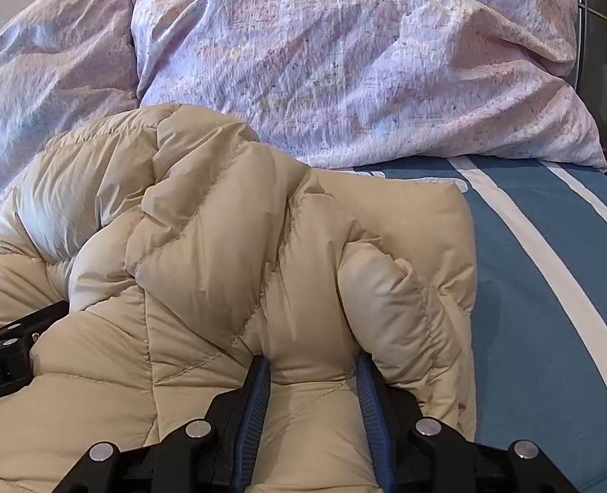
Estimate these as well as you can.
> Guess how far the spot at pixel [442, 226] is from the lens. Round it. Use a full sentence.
Measured from the camera, the spot at pixel [442, 226] is 12 centimetres away.
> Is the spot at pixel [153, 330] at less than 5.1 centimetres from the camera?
no
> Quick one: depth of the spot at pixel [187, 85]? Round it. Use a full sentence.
Measured from the camera, the spot at pixel [187, 85] is 30 centimetres away.
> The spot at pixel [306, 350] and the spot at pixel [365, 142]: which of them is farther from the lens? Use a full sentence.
Of the spot at pixel [306, 350] and the spot at pixel [365, 142], the one farther from the camera is the spot at pixel [365, 142].
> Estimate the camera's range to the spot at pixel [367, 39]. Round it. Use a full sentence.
The z-distance from the camera to the spot at pixel [367, 39] is 26 centimetres.
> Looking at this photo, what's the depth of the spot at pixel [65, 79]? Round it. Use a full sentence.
From the lens, the spot at pixel [65, 79] is about 29 centimetres away.
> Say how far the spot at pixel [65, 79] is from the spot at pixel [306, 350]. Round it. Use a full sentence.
The direct distance between the spot at pixel [65, 79] and the spot at pixel [306, 350] works out to 43 centimetres.
